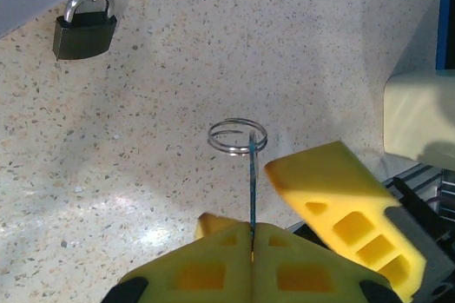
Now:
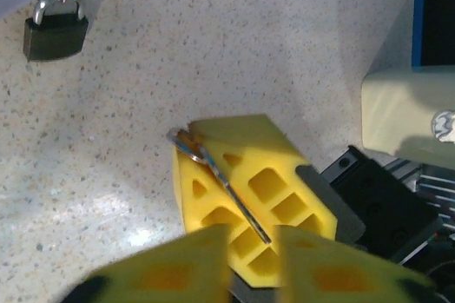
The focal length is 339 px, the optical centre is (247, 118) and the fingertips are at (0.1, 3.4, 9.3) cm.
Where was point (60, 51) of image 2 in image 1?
[88, 49]
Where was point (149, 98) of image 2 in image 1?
[173, 98]
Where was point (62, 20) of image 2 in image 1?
[92, 18]
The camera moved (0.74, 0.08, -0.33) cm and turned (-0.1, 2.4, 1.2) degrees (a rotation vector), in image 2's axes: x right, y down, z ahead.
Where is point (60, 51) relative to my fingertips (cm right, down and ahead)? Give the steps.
Match in image 1: (88, 49)
Lens distortion: small
Without the rotation = (88, 49) rotated by (0.1, -2.4, -1.2) degrees = (69, 50)
Disparity in x = 69 − 60 = 9 px, too small to triangulate
Estimated depth ≈ 19.8 cm
Right of the camera = (x − centre x) × depth ÷ focal length = (60 − 247) × 19.8 ÷ 339 = -10.9 cm
Down from the camera = (y − centre y) × depth ÷ focal length = (51 − 118) × 19.8 ÷ 339 = -3.9 cm
Offset = (right, down, depth) − fingertips = (-10.9, -3.9, 19.8) − (0.1, 3.4, 9.3) = (-11.0, -7.3, 10.5) cm
Between the fingers? no
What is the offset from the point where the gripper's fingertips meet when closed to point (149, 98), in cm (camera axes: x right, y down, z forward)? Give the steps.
Match in image 1: (173, 98)
Lens distortion: small
Without the rotation = (173, 98) rotated by (0.1, -2.4, -1.2) degrees = (158, 99)
Disparity in x = 158 − 149 = 9 px, too small to triangulate
Estimated depth ≈ 25.8 cm
Right of the camera = (x − centre x) × depth ÷ focal length = (149 − 247) × 25.8 ÷ 339 = -7.5 cm
Down from the camera = (y − centre y) × depth ÷ focal length = (98 − 118) × 25.8 ÷ 339 = -1.5 cm
Offset = (right, down, depth) − fingertips = (-7.5, -1.5, 25.8) − (0.1, 3.4, 9.3) = (-7.6, -4.9, 16.5) cm
Between the fingers? no
